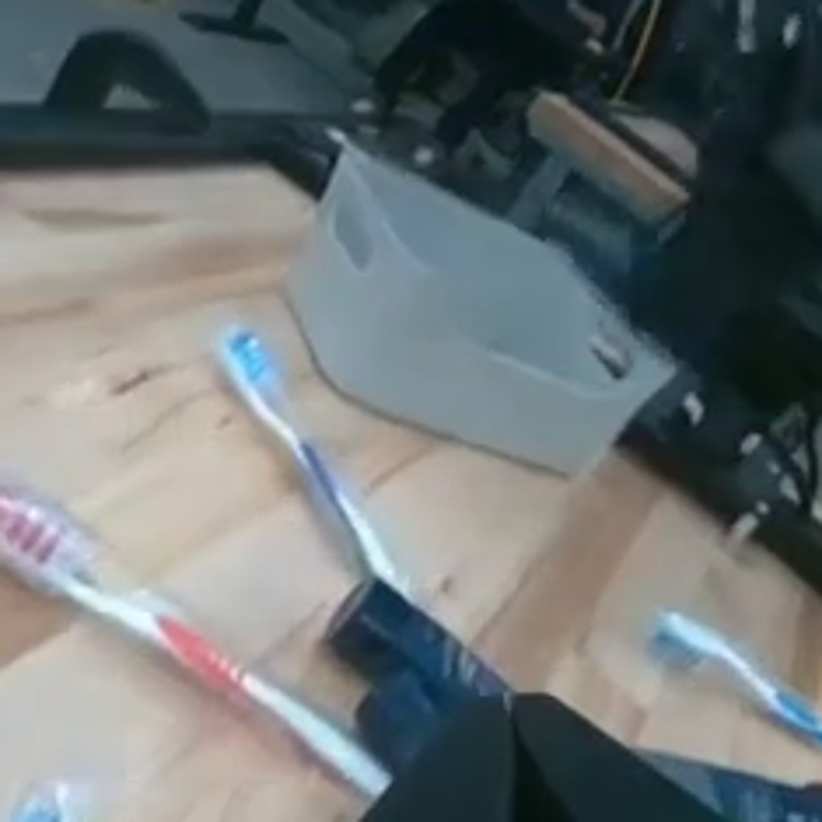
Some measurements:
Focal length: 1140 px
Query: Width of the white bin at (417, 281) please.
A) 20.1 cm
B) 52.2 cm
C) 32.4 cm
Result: A) 20.1 cm
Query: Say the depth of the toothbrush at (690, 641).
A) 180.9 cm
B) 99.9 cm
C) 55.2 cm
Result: C) 55.2 cm
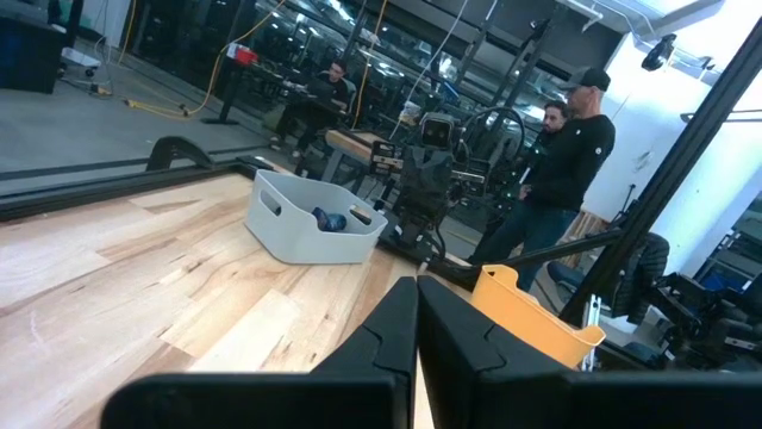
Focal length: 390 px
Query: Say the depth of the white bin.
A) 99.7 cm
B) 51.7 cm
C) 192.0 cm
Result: B) 51.7 cm
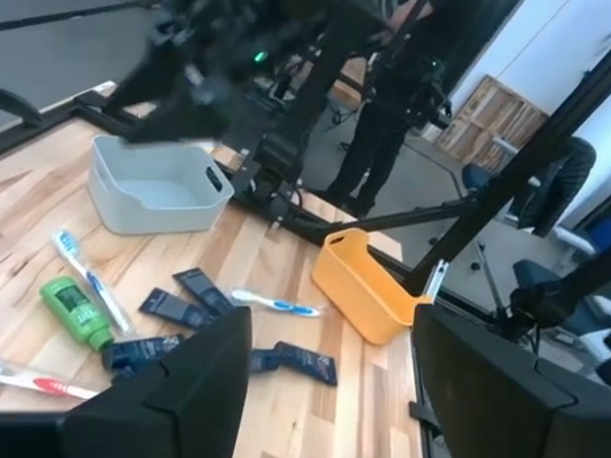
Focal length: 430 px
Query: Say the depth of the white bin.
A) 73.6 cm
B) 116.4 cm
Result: A) 73.6 cm
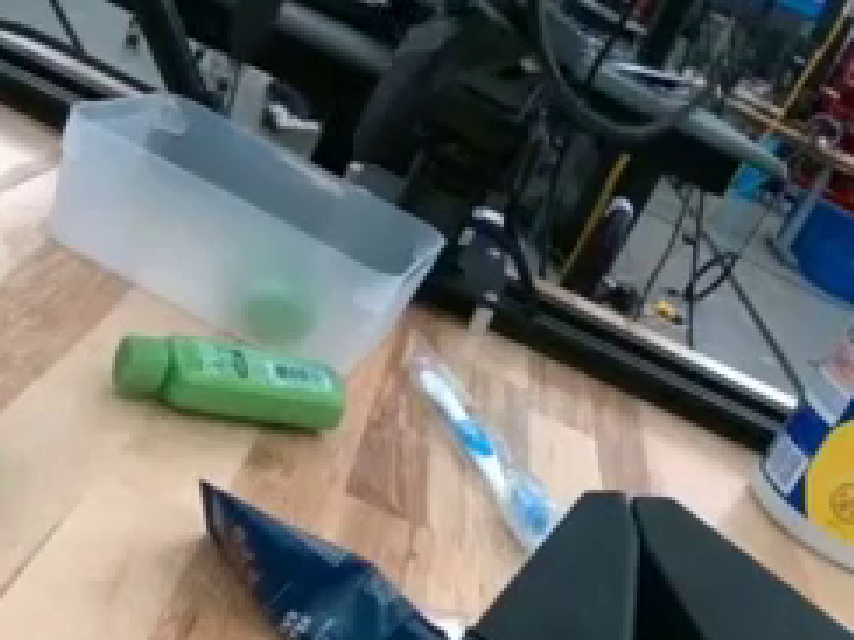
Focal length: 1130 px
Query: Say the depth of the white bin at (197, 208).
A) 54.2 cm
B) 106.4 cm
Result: A) 54.2 cm
